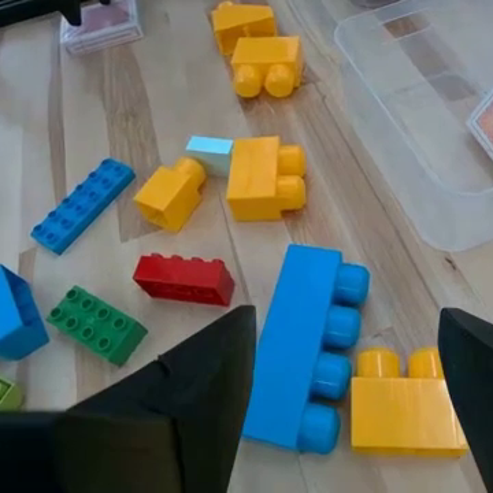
Operator: From the camera's view, to reach the yellow plastic brick near [407, 410], which way must the long blue plastic brick near [306, 348] travel horizontally?
(A) right (B) left
Robot: A
Operator: Say the robot moves its gripper 6.9 cm forward in the direction it's pointing. Would the fingertips end up past where they'd be level with the long blue plastic brick near [306, 348]?
(A) Yes (B) No
Robot: B
Operator: would the gripper's fingertips end up beyond the yellow plastic brick near [407, 410] after going 4.8 cm forward?
(A) Yes (B) No
Robot: B
